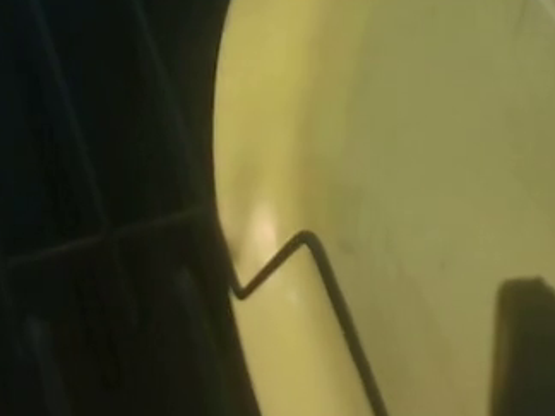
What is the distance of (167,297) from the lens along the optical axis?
1.001 ft

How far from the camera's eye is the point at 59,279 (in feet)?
0.984

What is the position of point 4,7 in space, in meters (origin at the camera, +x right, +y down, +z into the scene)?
(-0.085, -0.063, 0.327)

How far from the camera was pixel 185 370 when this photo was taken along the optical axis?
11.77 inches

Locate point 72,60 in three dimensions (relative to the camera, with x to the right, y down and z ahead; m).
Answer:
(-0.064, -0.046, 0.325)

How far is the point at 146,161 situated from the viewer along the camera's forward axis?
318 mm

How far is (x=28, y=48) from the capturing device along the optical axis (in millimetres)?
323

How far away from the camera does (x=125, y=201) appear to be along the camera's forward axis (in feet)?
1.026

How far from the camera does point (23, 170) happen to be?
309mm

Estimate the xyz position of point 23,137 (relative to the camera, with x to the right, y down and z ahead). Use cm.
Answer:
(-7.6, -2.1, 31.3)

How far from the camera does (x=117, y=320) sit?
300mm

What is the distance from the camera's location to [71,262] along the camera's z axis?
0.303 m
